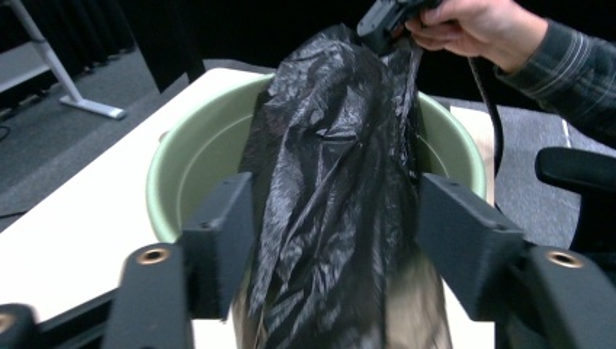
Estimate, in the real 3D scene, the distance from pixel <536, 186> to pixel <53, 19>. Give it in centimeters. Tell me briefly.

Pixel <53, 19> lies at a distance from pixel <536, 186> of about 274.4 cm.

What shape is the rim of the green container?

Its rim is round.

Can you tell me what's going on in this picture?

A black plastic bag is held up in front of a pale green tub on a light table, with gripper jaws on either side and a person's hand holding a dark device at the top right.

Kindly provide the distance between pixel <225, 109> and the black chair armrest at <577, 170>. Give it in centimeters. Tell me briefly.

As the crow flies, pixel <225, 109> to the black chair armrest at <577, 170> is 50.8 cm.

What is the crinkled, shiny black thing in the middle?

A black plastic bag

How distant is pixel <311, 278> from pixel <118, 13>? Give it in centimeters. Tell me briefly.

The 3D distance between pixel <118, 13> and pixel <311, 278> comes to 280.3 cm.

